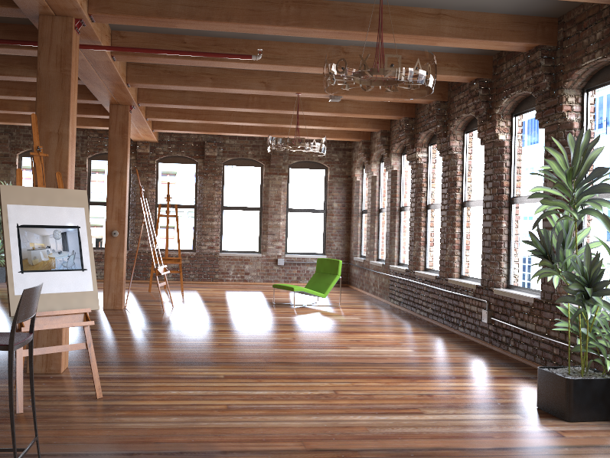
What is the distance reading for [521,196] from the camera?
7.60 meters

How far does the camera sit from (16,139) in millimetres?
14488

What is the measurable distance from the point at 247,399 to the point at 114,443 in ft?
4.38

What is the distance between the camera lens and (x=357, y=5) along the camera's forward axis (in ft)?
20.3

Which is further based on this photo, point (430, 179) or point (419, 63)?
point (430, 179)

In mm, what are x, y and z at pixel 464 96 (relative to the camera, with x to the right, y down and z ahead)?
(2065, -1716, 8762)

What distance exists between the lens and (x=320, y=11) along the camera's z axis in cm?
613

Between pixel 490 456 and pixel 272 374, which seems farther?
pixel 272 374

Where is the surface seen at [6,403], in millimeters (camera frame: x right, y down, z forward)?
(-2138, 1247, 4845)

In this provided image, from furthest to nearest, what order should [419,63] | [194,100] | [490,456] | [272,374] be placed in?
[194,100] > [272,374] > [419,63] > [490,456]

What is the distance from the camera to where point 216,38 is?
24.4 feet

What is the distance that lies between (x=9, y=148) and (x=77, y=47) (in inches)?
370

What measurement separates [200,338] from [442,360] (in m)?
2.77

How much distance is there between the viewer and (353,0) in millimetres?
6117

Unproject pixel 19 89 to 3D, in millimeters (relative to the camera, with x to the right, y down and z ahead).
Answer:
(-4216, -2052, 9925)

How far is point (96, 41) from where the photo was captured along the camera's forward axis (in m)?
6.61

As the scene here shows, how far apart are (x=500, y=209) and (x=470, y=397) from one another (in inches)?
118

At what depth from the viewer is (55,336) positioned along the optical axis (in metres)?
5.81

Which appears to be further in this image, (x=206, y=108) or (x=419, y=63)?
(x=206, y=108)

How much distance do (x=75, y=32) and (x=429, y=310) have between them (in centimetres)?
633

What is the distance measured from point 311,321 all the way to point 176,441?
5.53 m

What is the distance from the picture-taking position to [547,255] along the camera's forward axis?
5024 mm

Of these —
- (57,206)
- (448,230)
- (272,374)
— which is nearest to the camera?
(57,206)
